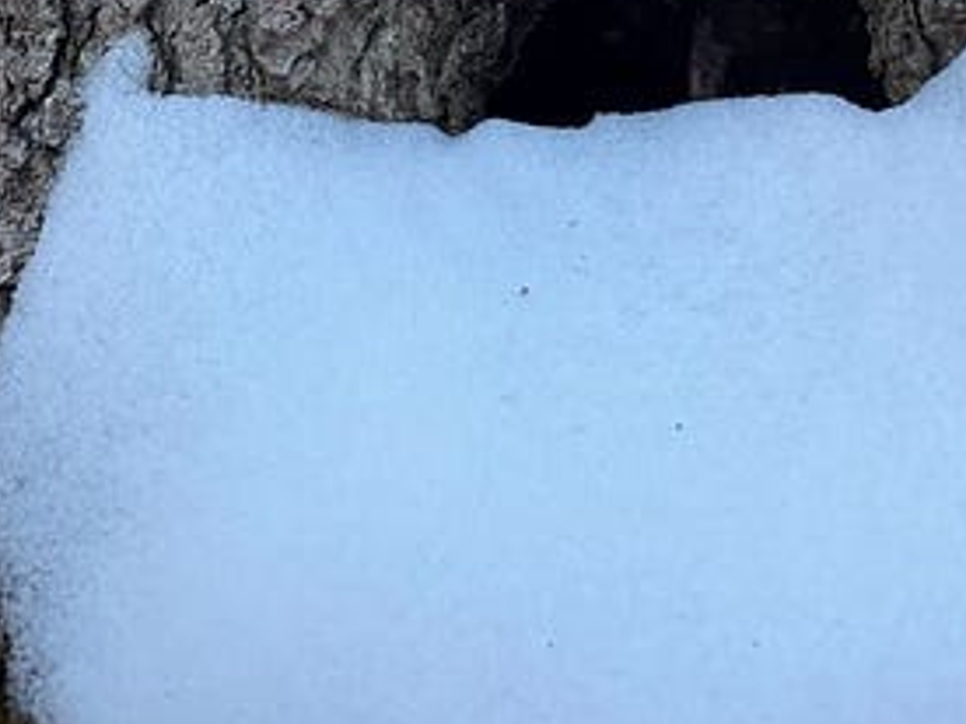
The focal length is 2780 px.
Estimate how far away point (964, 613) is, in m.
0.575
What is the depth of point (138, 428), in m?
0.611
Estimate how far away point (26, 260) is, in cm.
63.6
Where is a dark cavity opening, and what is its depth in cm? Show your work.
Location: (680, 29)
Opposite edges: (523, 40), (866, 22)
Apparent size = sqrt((866 - 523)**2 + (40 - 22)**2) = 343 px
Real size ~ 9.8 cm
Distance = focal length * real size / apparent size = 2780 * 9.8 / 343 = 79.4 cm
